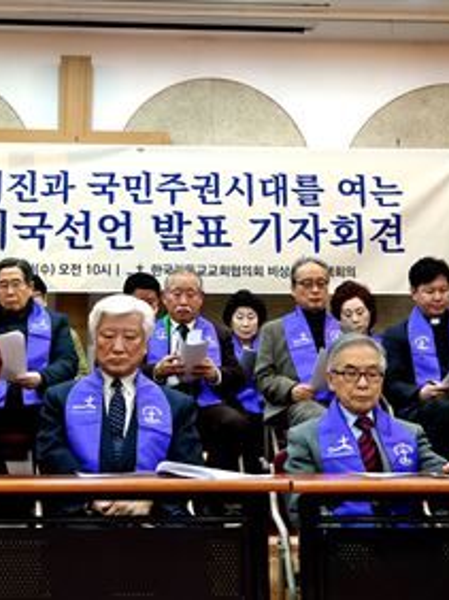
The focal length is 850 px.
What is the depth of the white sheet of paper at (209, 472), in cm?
173.0
